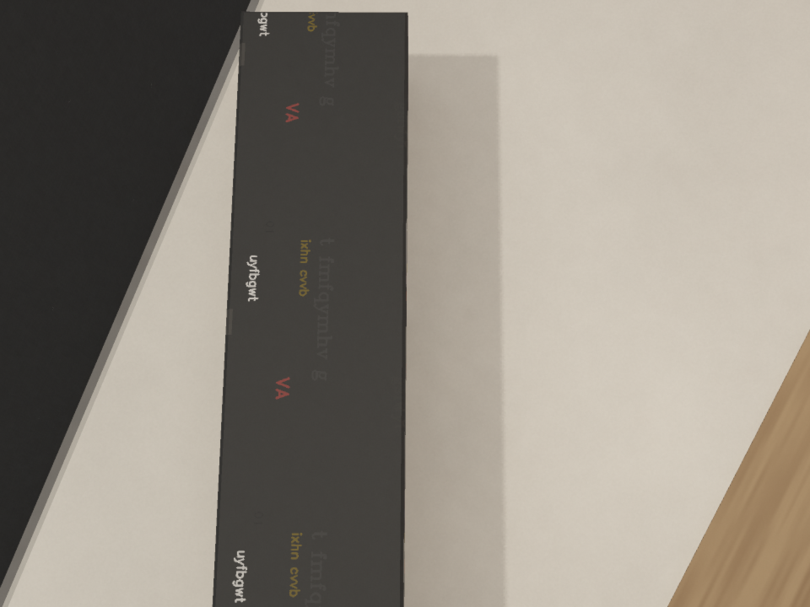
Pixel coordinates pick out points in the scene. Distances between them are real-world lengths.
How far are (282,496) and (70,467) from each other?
71mm

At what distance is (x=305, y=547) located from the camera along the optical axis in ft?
0.879

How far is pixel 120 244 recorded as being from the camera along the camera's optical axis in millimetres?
1020

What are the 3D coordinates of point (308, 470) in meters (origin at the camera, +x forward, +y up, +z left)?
(0.272, -0.038, 0.022)

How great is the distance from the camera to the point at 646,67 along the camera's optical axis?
34.0cm

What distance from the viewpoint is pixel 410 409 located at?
31.4 cm

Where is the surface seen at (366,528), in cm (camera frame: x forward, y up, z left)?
(26.9, -5.0, 0.9)

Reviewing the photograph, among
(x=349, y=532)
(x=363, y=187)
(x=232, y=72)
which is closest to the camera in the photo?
(x=349, y=532)

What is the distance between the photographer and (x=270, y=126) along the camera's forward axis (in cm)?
29.5

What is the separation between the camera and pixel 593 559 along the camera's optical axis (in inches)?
11.97

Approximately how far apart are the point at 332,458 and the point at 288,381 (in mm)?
21

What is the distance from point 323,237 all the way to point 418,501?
0.241ft

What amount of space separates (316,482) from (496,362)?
0.068 metres

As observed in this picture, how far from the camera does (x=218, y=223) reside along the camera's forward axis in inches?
12.91

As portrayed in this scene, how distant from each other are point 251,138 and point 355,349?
59mm

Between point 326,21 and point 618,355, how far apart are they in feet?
0.377

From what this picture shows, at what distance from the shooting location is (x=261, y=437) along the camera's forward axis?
0.900ft

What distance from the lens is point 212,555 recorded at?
30.5cm

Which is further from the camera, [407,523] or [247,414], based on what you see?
[407,523]

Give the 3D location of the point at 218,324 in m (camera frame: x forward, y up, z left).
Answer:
(0.321, -0.006, 0.050)

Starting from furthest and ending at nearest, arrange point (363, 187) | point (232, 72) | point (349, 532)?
point (232, 72), point (363, 187), point (349, 532)

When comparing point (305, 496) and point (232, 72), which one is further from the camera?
point (232, 72)
